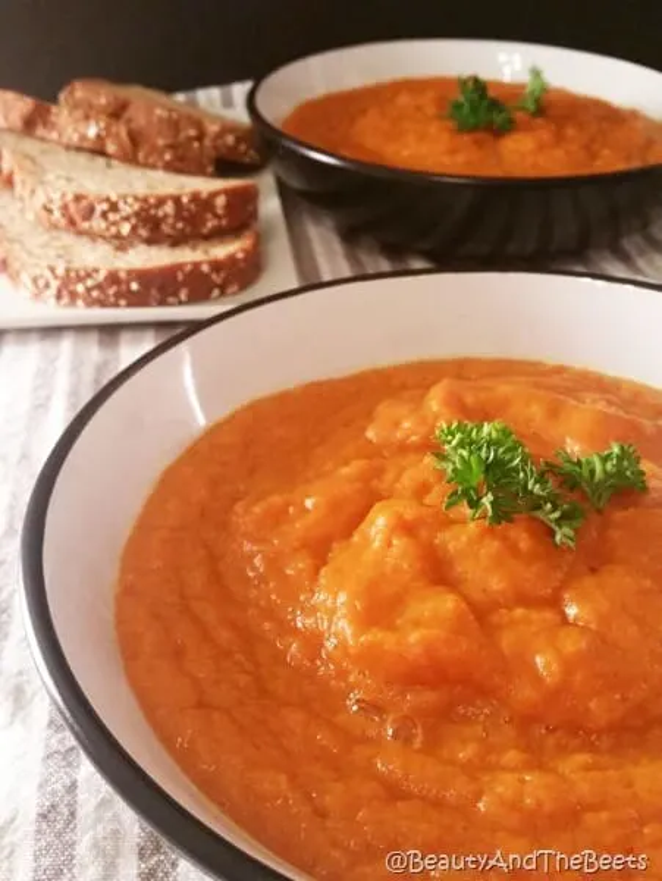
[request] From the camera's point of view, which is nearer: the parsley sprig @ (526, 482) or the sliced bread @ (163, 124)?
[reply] the parsley sprig
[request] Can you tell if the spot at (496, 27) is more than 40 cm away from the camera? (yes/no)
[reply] yes
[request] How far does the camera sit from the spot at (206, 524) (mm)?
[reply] around 475 mm
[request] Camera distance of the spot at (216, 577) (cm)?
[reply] around 45.8 cm
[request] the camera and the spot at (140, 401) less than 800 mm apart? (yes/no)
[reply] yes
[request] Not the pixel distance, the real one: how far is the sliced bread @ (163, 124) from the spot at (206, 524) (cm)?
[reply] around 31.6 cm
